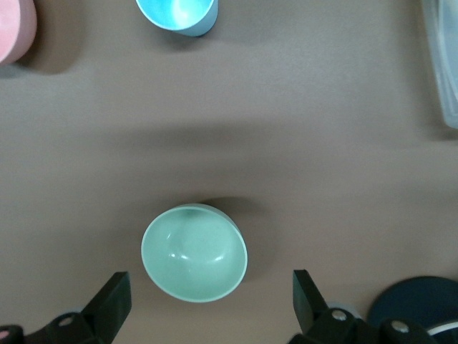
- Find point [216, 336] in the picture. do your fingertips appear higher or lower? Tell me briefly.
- In the picture, the fingertips appear higher than point [216, 336].
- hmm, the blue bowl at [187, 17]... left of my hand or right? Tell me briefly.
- The answer is left.
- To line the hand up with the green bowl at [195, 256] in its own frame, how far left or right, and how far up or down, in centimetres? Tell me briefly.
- You'd move 4 centimeters to the left and 8 centimeters down.
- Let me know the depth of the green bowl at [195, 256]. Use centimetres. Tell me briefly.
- 39 centimeters from the camera.
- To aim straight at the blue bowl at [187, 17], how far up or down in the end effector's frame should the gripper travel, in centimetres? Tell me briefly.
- Moving 22 centimeters up aligns it.
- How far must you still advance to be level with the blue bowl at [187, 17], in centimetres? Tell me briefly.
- Close to 18 centimeters.
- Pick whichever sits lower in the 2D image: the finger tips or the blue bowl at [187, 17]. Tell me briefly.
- In the 2D image, the finger tips appear lower than the blue bowl at [187, 17].
